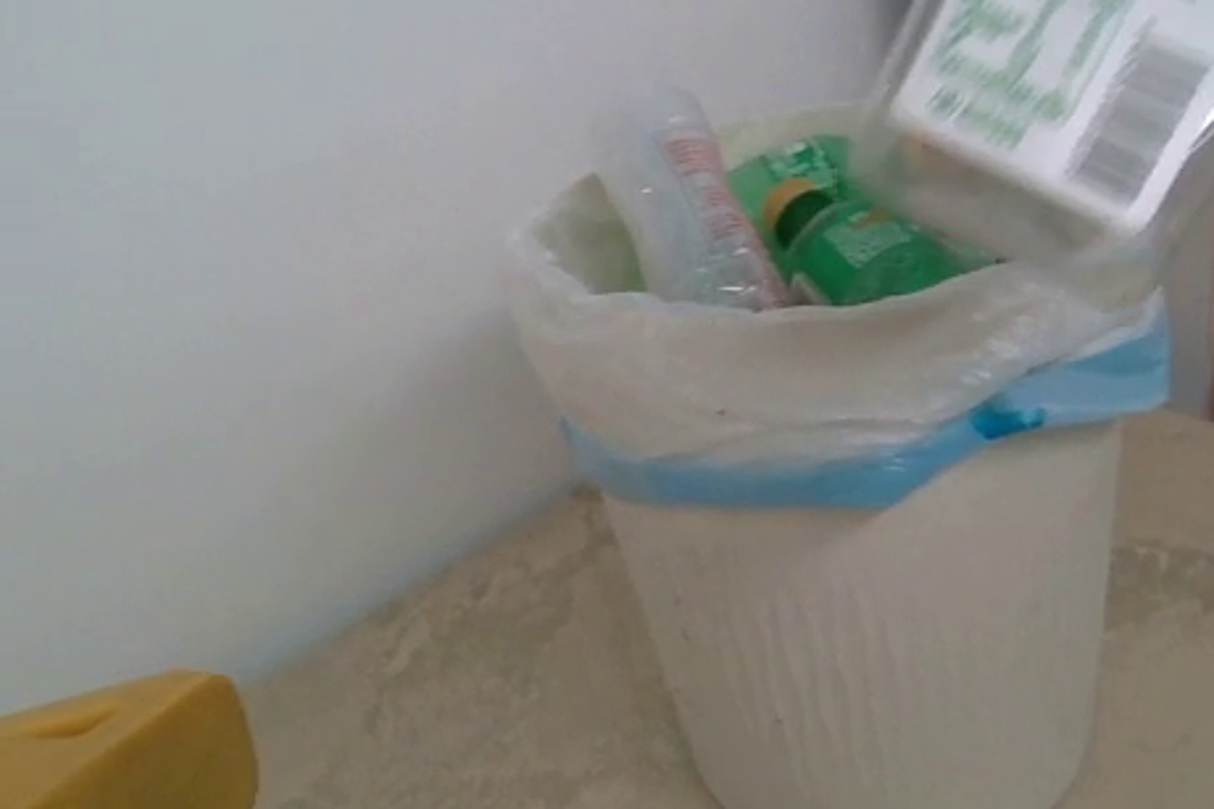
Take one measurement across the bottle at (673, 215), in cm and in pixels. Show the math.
Real size ≈ 4.5 cm
Edge pixels: (632, 235), (730, 190)
Apparent size = √((730 - 632)² + (235 - 190)²) = 108 px
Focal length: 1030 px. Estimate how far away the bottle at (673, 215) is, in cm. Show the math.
Distance = focal length · real size / apparent size = 1030 · 4.5 / 108 = 42.9 cm
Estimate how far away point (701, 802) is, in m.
0.527
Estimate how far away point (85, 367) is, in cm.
57.6
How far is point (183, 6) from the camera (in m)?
0.566
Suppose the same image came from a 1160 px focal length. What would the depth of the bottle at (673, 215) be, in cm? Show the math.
Distance = focal length · real size / apparent size = 1160 · 4.5 / 108 = 48.3 cm
